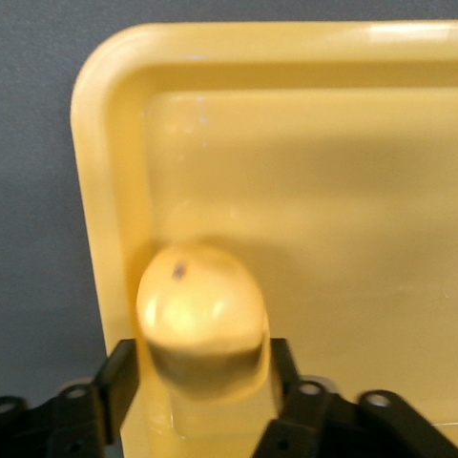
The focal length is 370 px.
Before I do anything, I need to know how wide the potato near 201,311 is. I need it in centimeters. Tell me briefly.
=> Probably around 5.4 centimetres.
